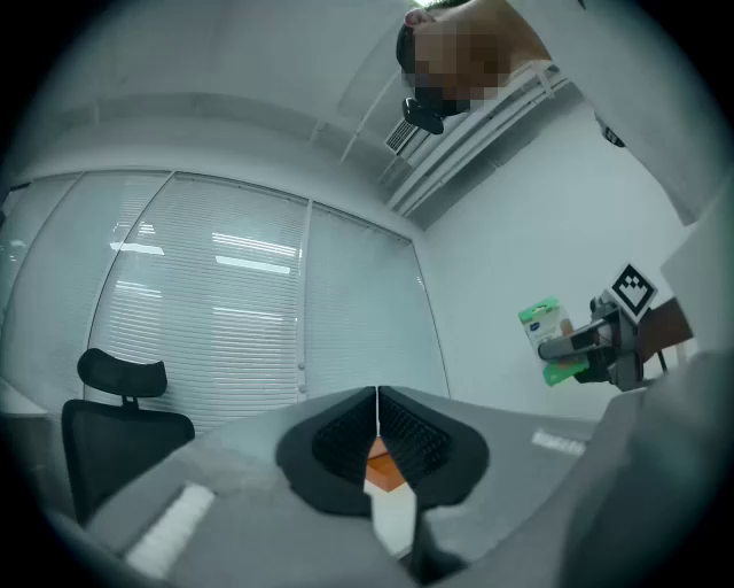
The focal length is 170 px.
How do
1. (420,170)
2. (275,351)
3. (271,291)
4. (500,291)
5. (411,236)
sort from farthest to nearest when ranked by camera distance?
(411,236) → (420,170) → (500,291) → (271,291) → (275,351)

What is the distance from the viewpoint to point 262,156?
107.3 centimetres

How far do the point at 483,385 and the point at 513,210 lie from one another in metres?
1.255

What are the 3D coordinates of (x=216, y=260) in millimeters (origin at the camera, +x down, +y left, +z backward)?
(-177, 768, -701)

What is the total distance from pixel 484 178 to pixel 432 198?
0.621 m

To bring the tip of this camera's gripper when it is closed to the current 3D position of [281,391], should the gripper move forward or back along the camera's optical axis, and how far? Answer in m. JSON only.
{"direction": "forward", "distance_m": 0.557}

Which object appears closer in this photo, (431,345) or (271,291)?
(271,291)

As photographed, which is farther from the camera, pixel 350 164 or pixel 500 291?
pixel 350 164

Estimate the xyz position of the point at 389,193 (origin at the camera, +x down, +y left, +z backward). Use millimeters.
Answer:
(-1163, -240, -1805)

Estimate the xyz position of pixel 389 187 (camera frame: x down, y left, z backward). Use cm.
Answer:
(-126.1, -24.7, -183.3)

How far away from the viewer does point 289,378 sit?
2.321 feet

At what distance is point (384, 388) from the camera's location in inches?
3.92

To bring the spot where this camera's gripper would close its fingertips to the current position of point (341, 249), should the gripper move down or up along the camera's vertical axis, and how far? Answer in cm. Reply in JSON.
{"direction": "up", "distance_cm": 36.3}

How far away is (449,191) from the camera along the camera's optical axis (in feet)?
4.958

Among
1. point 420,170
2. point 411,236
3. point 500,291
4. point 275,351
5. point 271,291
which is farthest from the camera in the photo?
point 411,236

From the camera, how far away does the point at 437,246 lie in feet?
5.254

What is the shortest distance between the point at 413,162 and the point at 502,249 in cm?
100.5

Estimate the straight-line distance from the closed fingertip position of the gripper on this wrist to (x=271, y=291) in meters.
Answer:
0.863

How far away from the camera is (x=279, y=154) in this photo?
1.178 m

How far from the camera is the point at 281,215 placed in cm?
100.0

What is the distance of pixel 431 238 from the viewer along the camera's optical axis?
66.25 inches

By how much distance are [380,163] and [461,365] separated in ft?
7.197

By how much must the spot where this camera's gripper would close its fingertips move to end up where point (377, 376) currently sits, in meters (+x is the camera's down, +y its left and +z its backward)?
(0.410, -0.047, -0.825)

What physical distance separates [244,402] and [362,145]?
2.311 m

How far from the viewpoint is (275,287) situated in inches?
32.63

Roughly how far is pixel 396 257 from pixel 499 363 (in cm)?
110.1
